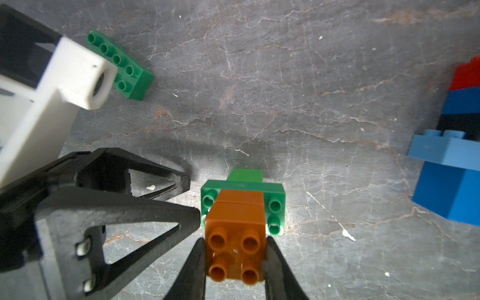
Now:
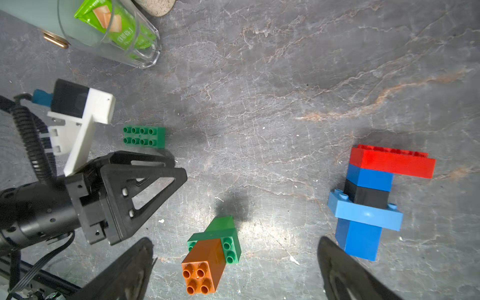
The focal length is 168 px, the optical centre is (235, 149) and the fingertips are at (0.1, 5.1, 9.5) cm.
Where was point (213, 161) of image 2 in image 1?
[235, 94]
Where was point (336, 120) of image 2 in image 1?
[438, 23]
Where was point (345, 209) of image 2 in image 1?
[461, 151]
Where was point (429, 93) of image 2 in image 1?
out of view
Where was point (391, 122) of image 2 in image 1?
out of view
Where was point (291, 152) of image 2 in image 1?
[361, 76]
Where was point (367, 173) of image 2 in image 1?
out of view
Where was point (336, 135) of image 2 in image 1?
[435, 47]
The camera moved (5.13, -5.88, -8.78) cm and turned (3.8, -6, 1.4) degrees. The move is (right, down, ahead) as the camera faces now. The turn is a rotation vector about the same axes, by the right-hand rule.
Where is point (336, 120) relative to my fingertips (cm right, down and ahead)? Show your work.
Same point in image 1: (438, 23)
Lens distortion: small
Without the rotation = (438, 23) rotated by (-3.8, 6, -1.4) degrees = (471, 18)
Shift in x = 471 - 336 = 135 px
Pixels from centre = 471 - 235 = 236 px
Depth = (focal length * move right - pixels from centre * move ahead) / shift = (168 * 5.13 - 236 * (-8.78)) / 135 = (861.84 - (-2072.08)) / 135 = 2933.92 / 135 = 21.7 cm
Right of the camera ~ 13.1 cm
Down from the camera ~ -3.5 cm
Offset = (right, down, depth) - fingertips = (13.1, -3.5, 21.7) - (0.1, 5.1, 9.5) = (13.0, -8.6, 12.2) cm
If I closed now, would that point be between the fingertips? no
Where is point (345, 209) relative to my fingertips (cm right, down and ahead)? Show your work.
Same point in image 1: (461, 151)
Lens distortion: small
Without the rotation = (461, 151) rotated by (-3.8, 6, -1.4) degrees = (519, 157)
Shift in x = 519 - 345 = 174 px
Pixels from centre = 519 - 235 = 284 px
Depth = (focal length * move right - pixels from centre * move ahead) / shift = (168 * 5.13 - 284 * (-8.78)) / 174 = (861.84 - (-2493.52)) / 174 = 3355.36 / 174 = 19.3 cm
Right of the camera ~ 12.7 cm
Down from the camera ~ 6.4 cm
Offset = (right, down, depth) - fingertips = (12.7, 6.4, 19.3) - (0.1, 5.1, 9.5) = (12.6, 1.3, 9.8) cm
If I closed now, would that point be between the fingertips? no
